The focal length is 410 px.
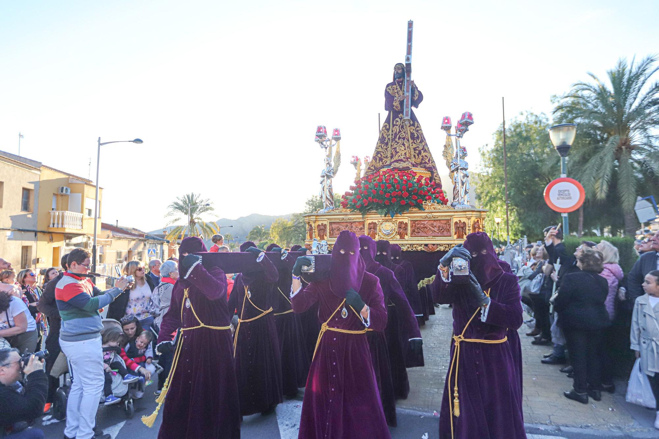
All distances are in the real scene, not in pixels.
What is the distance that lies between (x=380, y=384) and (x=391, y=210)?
408 centimetres

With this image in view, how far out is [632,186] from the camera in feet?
60.7

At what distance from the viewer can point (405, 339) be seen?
16.2 ft

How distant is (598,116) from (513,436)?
21.6 m

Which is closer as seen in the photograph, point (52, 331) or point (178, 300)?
point (178, 300)

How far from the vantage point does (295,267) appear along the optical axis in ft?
11.3

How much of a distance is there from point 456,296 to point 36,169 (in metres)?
26.3

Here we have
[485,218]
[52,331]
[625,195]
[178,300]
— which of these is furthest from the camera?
[625,195]

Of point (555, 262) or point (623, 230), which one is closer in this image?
point (555, 262)

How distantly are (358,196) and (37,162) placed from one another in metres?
22.4

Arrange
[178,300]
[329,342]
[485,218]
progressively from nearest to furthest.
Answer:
[329,342], [178,300], [485,218]

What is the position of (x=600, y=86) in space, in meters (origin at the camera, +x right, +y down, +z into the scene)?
(13.43, -6.60, 20.16)

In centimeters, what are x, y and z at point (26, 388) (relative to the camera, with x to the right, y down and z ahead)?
(-235, 131, 316)

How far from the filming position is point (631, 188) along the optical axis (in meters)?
18.5

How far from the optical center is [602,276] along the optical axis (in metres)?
5.44

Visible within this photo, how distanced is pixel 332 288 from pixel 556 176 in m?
24.0

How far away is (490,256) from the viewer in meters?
3.65

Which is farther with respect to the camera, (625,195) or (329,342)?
(625,195)

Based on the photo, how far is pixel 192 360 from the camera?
4.02 meters

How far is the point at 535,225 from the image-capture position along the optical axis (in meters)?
26.4

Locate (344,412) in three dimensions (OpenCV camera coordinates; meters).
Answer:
(0.12, 1.60, 3.36)

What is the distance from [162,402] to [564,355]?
20.9ft

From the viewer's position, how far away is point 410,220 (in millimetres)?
8109
